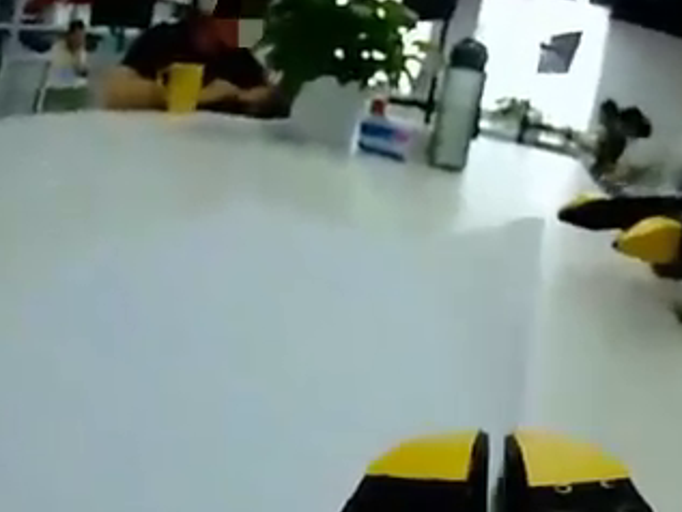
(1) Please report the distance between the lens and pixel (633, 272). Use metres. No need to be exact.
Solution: 0.36
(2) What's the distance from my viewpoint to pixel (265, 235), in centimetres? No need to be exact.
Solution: 34
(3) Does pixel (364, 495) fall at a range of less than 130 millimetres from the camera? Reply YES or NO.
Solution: YES
